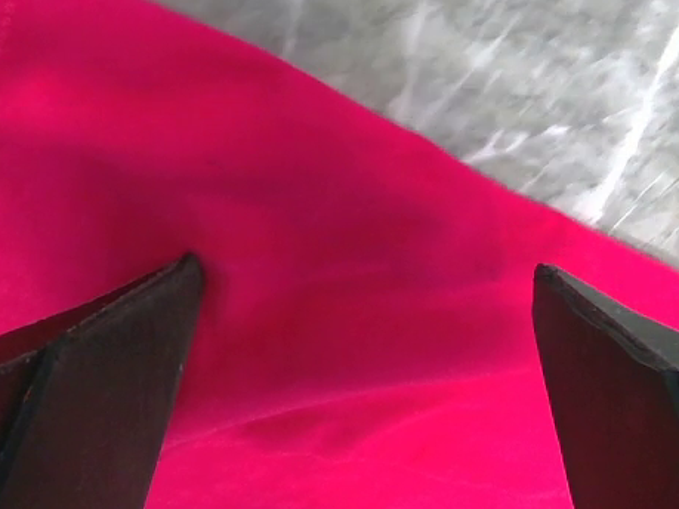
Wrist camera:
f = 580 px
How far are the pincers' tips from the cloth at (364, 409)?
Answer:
about 2.6 inches
